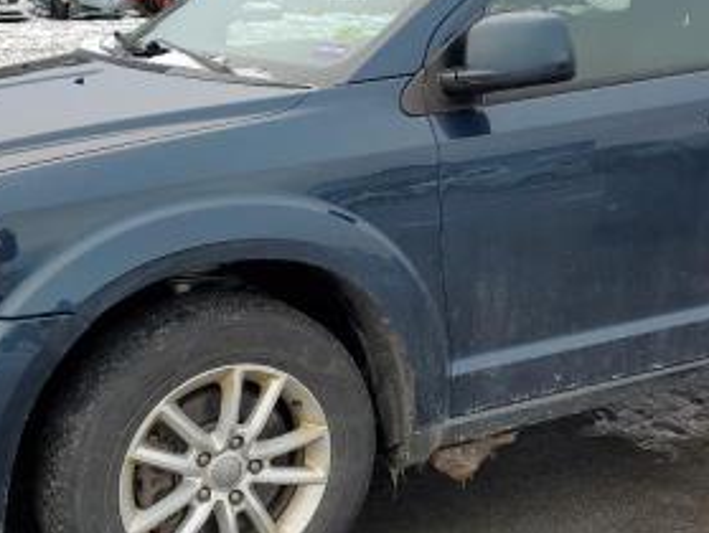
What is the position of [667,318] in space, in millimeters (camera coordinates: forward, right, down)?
(3776, 887, 148)

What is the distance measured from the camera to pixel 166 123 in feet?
10.6

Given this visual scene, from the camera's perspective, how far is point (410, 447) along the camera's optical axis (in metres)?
3.49

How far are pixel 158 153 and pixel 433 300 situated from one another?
2.60 ft

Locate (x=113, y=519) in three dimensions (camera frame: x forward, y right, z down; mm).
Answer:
(3109, -545, 572)

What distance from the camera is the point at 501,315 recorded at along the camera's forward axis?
3512 millimetres

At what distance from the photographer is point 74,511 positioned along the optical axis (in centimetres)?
307

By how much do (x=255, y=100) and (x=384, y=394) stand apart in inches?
32.3

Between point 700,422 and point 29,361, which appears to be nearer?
point 29,361

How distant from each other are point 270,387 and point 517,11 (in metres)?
1.18

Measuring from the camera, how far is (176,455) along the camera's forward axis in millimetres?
3206

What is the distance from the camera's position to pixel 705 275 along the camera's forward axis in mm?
3809

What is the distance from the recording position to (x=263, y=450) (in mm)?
3275

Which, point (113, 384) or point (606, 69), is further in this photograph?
point (606, 69)

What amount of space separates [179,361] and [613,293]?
125 centimetres

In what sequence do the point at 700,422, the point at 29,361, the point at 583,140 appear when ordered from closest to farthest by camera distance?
the point at 29,361, the point at 583,140, the point at 700,422

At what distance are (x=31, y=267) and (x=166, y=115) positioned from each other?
0.55 metres

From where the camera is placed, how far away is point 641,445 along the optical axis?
4.44 metres

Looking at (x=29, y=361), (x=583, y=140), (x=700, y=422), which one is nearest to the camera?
(x=29, y=361)

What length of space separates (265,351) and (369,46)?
84 centimetres

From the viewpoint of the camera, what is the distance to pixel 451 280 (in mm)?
3410

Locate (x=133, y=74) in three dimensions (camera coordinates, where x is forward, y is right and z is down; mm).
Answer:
(3813, -623, -543)

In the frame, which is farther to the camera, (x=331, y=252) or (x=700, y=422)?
(x=700, y=422)
